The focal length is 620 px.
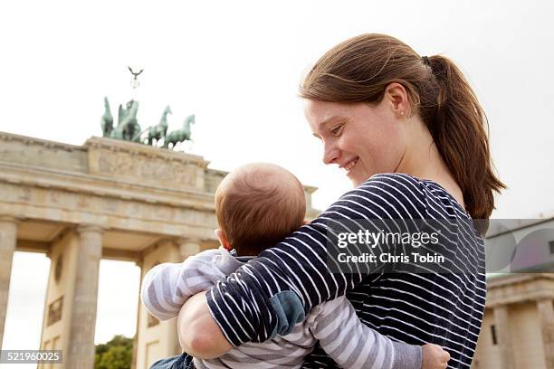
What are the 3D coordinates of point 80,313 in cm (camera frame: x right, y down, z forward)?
(-902, 591, 2820)

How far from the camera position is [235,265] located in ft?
6.31

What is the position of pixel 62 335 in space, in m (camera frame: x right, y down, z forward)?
(-9.89, 6.96, 28.42)

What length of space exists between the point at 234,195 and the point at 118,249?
1380 inches

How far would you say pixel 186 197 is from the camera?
3200 centimetres

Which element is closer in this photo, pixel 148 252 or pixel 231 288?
pixel 231 288

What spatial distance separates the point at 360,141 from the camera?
2.26 metres

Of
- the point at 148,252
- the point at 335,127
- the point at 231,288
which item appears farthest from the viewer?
the point at 148,252

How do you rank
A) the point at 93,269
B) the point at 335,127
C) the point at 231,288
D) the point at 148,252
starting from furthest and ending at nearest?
the point at 148,252 > the point at 93,269 > the point at 335,127 > the point at 231,288

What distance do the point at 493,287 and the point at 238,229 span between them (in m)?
42.0

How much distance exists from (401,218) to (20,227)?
31715 millimetres

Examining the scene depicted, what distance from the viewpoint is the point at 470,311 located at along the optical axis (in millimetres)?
2037

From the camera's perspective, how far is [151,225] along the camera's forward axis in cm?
3105

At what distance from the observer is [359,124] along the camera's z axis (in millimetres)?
2234

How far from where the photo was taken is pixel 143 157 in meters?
32.2

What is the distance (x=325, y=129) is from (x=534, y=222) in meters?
2.26

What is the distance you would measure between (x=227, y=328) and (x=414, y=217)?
0.63 metres

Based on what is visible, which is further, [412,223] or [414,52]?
[414,52]

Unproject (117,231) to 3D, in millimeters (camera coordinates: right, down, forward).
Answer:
(-8069, 2400, 31078)

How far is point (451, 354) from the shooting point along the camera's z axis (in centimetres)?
196

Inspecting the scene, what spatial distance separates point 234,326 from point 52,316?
107ft

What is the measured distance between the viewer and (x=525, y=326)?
136ft

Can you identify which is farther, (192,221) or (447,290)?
(192,221)
